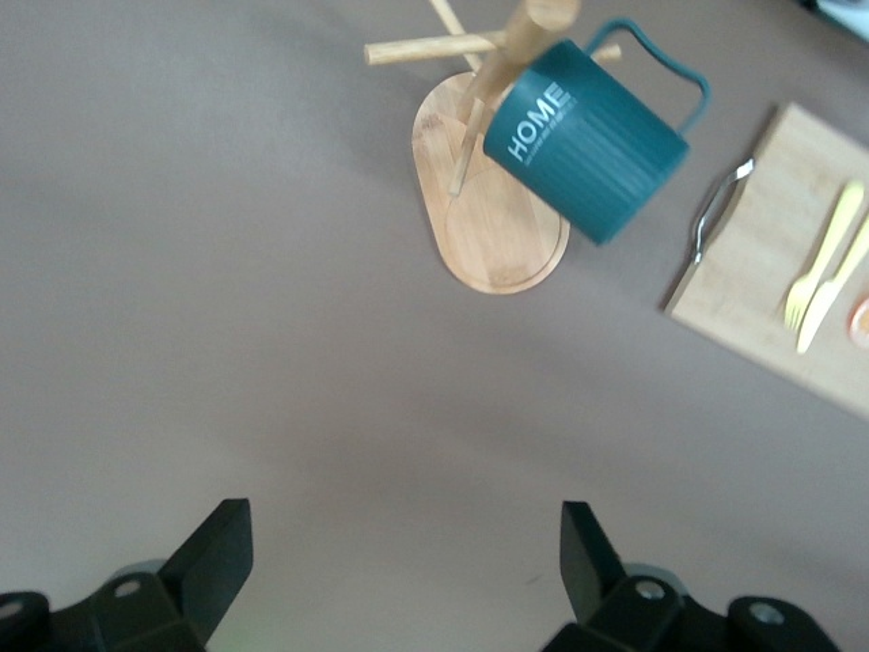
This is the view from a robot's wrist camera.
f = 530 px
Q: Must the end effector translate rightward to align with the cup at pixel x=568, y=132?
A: Yes
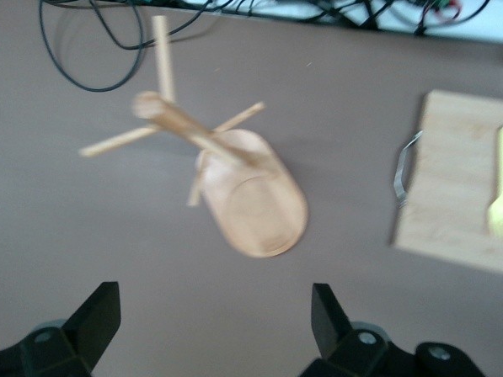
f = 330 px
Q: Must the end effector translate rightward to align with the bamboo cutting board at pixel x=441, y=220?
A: Yes
